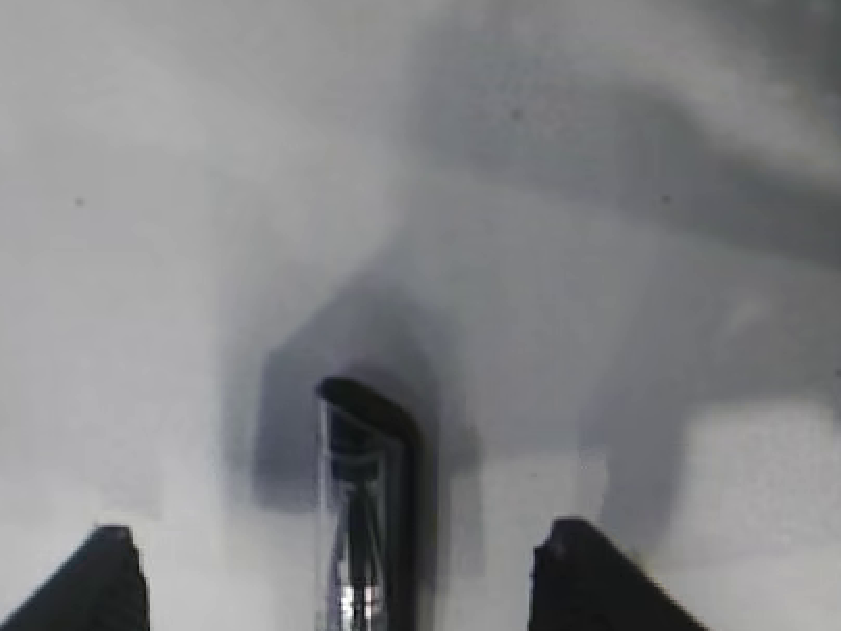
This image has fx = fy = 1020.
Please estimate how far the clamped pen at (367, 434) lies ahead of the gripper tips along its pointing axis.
~0.4 in
